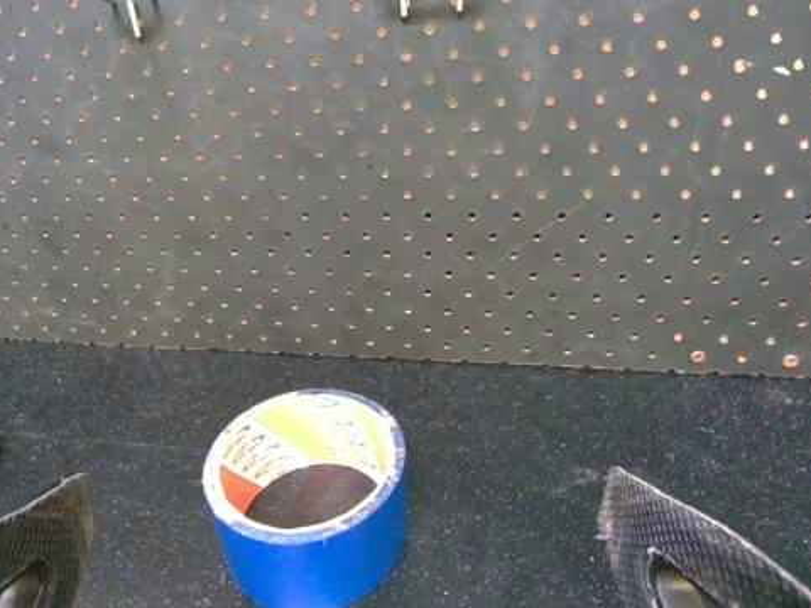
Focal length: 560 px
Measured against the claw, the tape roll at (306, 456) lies left.
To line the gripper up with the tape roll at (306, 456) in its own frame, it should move 3 cm left and 14 cm down.
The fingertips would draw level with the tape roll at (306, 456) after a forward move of 15 cm.
